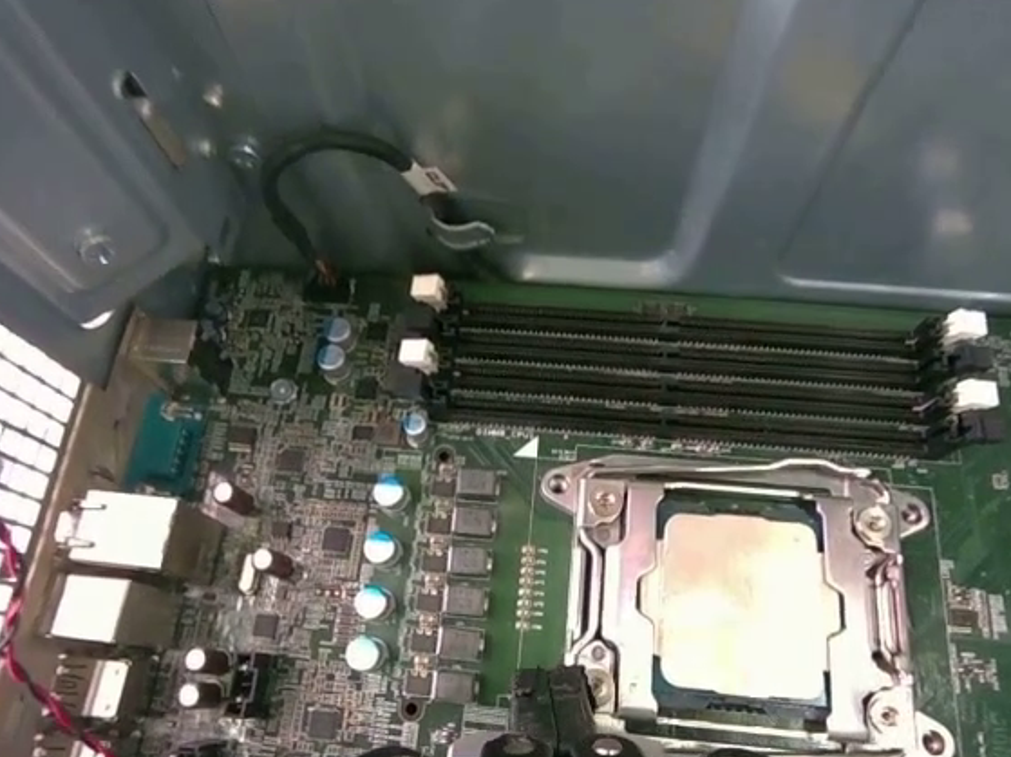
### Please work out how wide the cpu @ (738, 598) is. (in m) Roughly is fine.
0.05 m

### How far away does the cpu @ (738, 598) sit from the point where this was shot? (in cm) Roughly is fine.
18 cm

